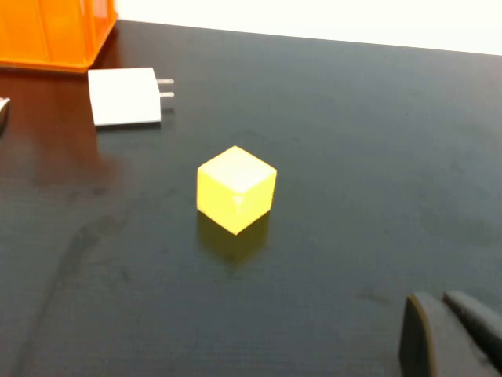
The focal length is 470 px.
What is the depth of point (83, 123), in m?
0.387
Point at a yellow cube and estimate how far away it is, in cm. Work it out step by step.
Position in the image: (236, 189)
Opposite edges: (215, 221), (254, 155)
Size in pixels = √((254 - 215)² + (221 - 155)²) = 77 px
Physical size ≈ 5.0 cm
Depth = focal length · physical size / size in pixels = 470 · 5.0 / 77 = 30.5 cm
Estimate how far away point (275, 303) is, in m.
0.271
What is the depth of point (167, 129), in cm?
39.2
